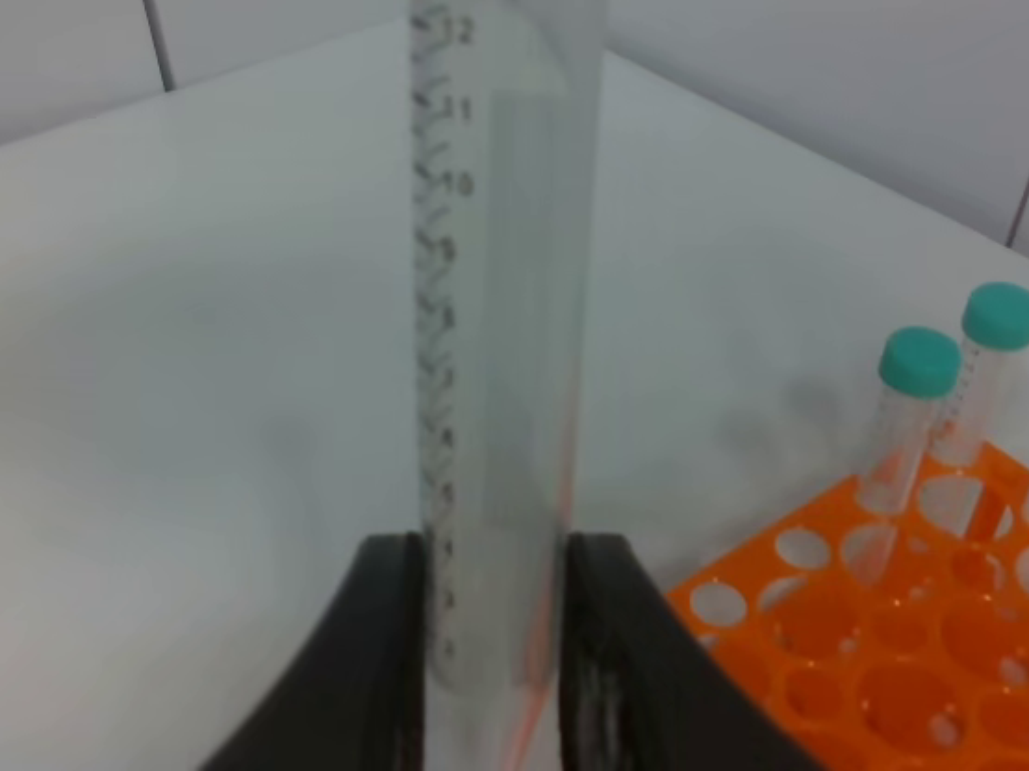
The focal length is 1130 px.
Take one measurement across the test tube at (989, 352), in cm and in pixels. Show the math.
Actual size ≈ 6.5 cm
Edges: (952, 465), (1013, 284)
Size in pixels = √((1013 - 952)² + (465 - 284)²) = 191 px
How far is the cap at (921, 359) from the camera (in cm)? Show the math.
Actual size ≈ 2.0 cm
Edges: (910, 395), (931, 330)
Size in pixels = √((931 - 910)² + (395 - 330)²) = 68 px
Depth = focal length × actual size / size in pixels = 1130 × 2.0 / 68 = 33.2 cm
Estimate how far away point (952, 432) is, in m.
0.372
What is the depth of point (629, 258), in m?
0.567
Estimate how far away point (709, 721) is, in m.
0.081
